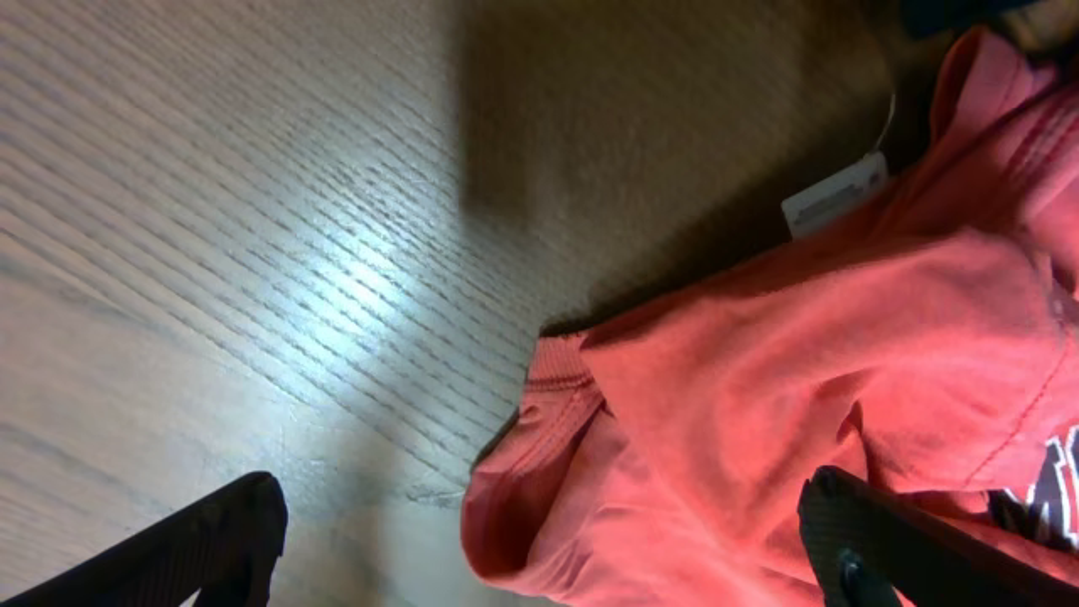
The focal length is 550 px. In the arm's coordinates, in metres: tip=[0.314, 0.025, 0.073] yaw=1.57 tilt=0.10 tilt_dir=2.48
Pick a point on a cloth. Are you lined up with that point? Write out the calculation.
Cloth: pixel (867, 354)
Going straight down, the gripper lands at: (524, 311)
Offset right in the picture ≈ 0.086 m
Offset up in the picture ≈ 0.004 m
Picture right, in the arm's axes = (cos(yaw), sin(yaw)) = (cos(1.57), sin(1.57)) = (0.001, 1.000)
Picture up, in the arm's axes = (-sin(yaw), cos(yaw)) = (-1.000, 0.001)
Move = offset right × picture right + offset up × picture up = 0.086 × (0.001, 1.000) + 0.004 × (-1.000, 0.001) = (-0.004, 0.086) m
New position = tip + move = (0.314, 0.025) + (-0.004, 0.086) = (0.310, 0.111) m
Distance to move = √((-0.004)² + 0.086²) = 0.086 m
Lined up (within 0.02 m)? 0.086 ≥ 0.02, so no
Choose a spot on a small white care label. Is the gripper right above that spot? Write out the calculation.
Small white care label: pixel (837, 194)
Going straight down, the gripper lands at: (524, 311)
Offset right in the picture ≈ 0.094 m
Offset up in the picture ≈ 0.037 m
Picture right, in the arm's axes = (cos(yaw), sin(yaw)) = (cos(1.57), sin(1.57)) = (0.001, 1.000)
Picture up, in the arm's axes = (-sin(yaw), cos(yaw)) = (-1.000, 0.001)
Move = offset right × picture right + offset up × picture up = 0.094 × (0.001, 1.000) + 0.037 × (-1.000, 0.001) = (-0.037, 0.094) m
New position = tip + move = (0.314, 0.025) + (-0.037, 0.094) = (0.277, 0.119) m
Distance to move = √((-0.037)² + 0.094²) = 0.101 m
Lined up (within 0.02 m)? 0.101 ≥ 0.02, so no
